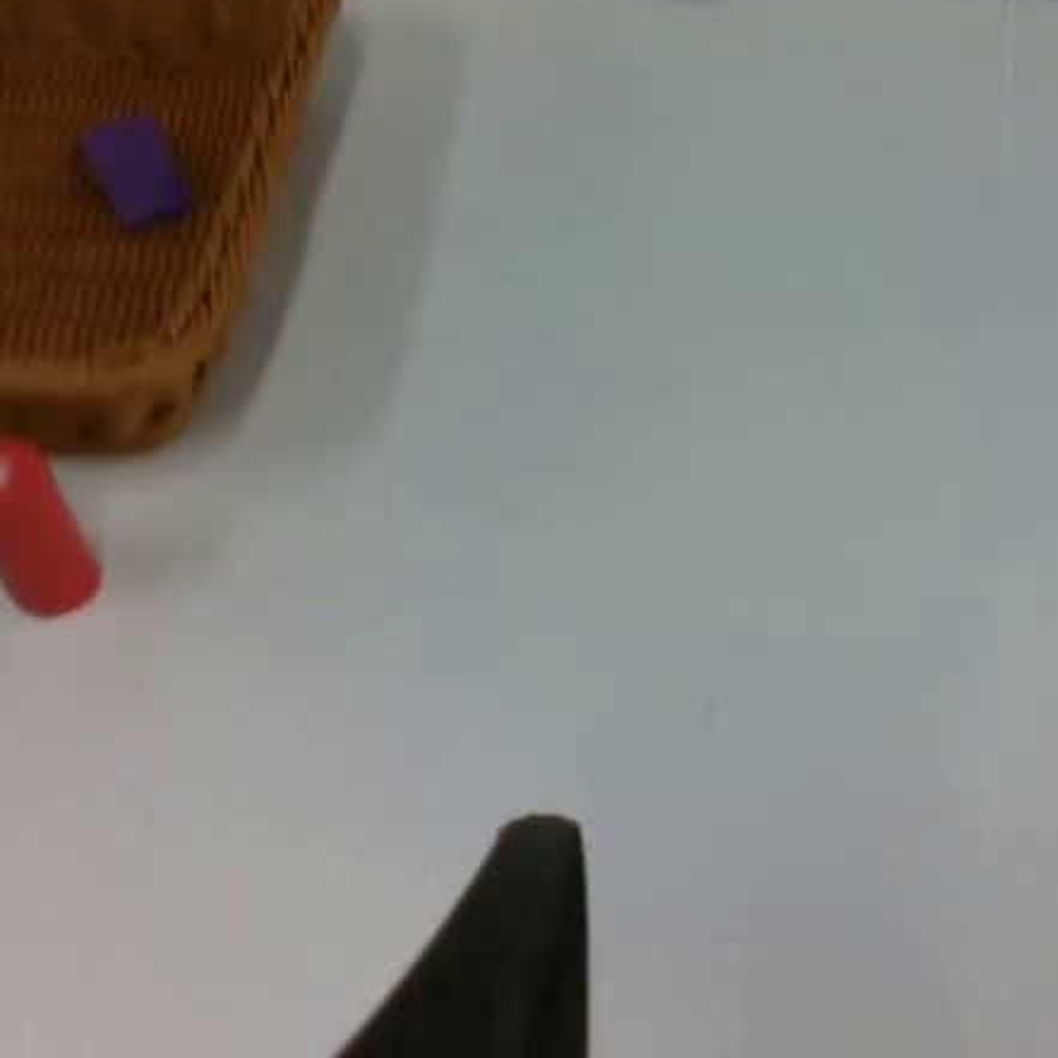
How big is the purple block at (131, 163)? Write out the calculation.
Physical span ≈ 4.2 cm
Edges: (110, 123), (160, 218)
Apparent span = √((160 - 110)² + (218 - 123)²) = 107 px
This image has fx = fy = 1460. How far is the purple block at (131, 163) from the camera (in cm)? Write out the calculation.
Depth = focal length × physical span / apparent span = 1460 × 4.2 / 107 = 57.3 cm
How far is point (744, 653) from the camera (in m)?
0.475
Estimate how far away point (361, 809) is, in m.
0.436
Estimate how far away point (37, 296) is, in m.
0.571
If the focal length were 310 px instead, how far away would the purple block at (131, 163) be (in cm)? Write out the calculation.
Depth = focal length × physical span / apparent span = 310 × 4.2 / 107 = 12.2 cm
